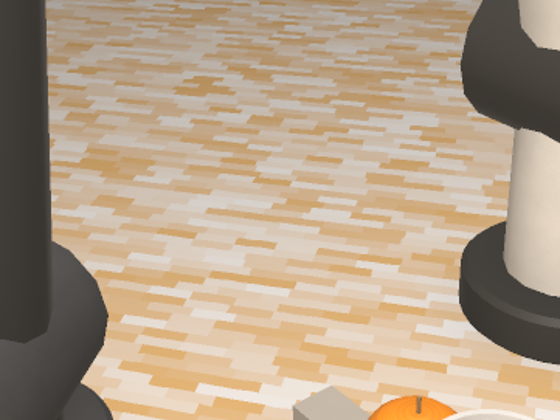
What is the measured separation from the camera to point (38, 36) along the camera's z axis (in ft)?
1.559

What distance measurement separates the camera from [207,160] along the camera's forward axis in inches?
37.83

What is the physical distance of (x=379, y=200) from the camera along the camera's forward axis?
0.897 meters

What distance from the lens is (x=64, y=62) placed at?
3.782ft

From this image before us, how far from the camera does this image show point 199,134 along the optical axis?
3.295 ft

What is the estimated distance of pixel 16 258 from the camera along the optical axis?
0.516 meters
